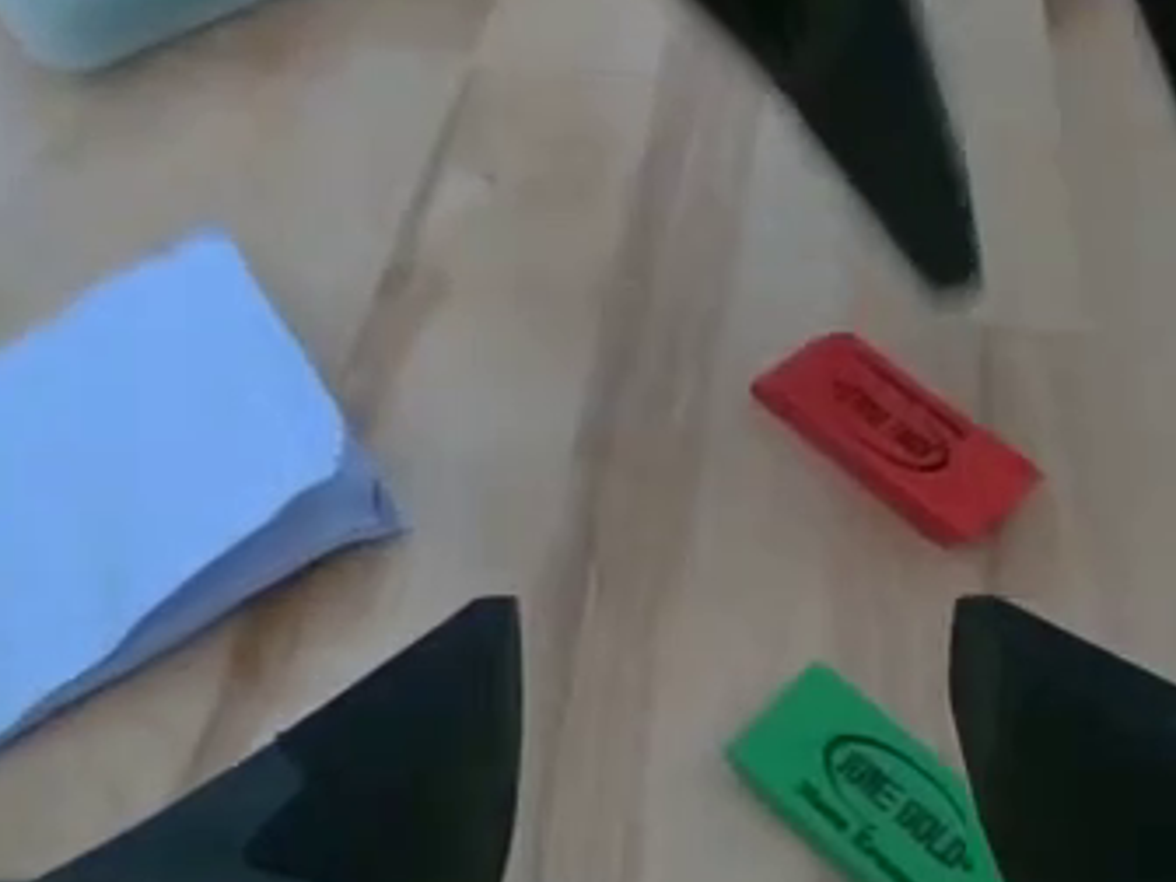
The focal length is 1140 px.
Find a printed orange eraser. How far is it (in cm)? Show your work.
Pixel: (922, 456)
Endpoints: (794, 355), (1004, 518)
Apparent size = sqrt((1004 - 794)^2 + (518 - 355)^2) = 266 px
Physical size: about 4.8 cm
Depth = focal length * physical size / apparent size = 1140 * 4.8 / 266 = 20.6 cm
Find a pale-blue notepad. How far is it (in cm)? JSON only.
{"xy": [127, 474], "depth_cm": 18.8}
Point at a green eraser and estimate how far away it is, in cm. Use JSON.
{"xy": [845, 775], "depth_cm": 15.7}
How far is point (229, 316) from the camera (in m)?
0.20
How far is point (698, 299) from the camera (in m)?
0.22
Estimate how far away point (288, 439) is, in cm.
18.2
